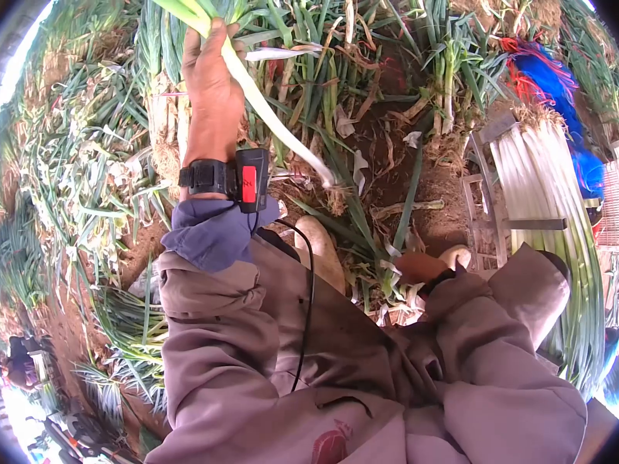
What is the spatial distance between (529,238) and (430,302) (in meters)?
0.384

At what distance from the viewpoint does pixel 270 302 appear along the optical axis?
1.011ft

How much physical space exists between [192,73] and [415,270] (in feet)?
1.705

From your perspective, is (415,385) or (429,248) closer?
(415,385)

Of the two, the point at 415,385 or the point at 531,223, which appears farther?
the point at 531,223

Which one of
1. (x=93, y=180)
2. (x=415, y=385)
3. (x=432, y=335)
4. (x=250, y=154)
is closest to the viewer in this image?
(x=250, y=154)

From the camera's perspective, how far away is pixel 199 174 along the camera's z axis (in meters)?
0.221

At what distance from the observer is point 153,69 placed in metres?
0.497

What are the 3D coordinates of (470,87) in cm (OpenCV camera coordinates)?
(68.8, -61.3, 69.6)

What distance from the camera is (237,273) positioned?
0.258 m

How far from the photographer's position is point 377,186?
750 millimetres

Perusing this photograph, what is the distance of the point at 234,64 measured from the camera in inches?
9.61

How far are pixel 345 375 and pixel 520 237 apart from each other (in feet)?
1.981

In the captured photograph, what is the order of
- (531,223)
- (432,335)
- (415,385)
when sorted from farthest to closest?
(531,223)
(432,335)
(415,385)

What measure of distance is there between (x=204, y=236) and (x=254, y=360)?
0.155 metres

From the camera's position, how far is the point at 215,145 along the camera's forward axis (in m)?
0.230

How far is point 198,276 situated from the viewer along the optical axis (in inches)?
8.91

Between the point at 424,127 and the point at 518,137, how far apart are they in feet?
1.269

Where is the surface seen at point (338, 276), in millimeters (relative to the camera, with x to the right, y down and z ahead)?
(75, 117, 615)

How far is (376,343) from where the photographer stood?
0.321 metres

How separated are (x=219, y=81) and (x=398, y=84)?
0.816 meters

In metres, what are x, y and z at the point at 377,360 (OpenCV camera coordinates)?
(0.102, 0.194, 0.312)
